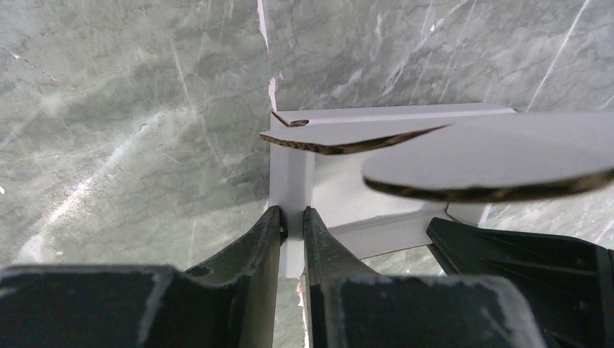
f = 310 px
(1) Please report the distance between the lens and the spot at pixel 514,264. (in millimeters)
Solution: 157 mm
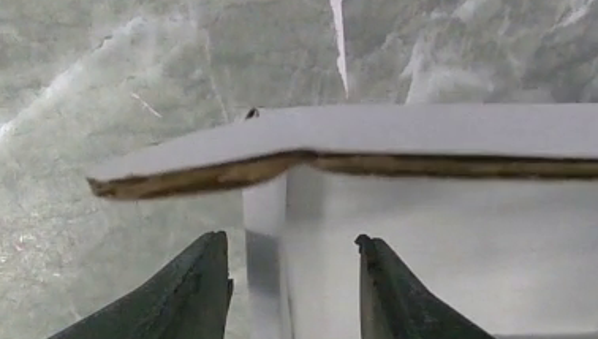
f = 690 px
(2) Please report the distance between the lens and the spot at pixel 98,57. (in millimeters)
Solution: 163 mm
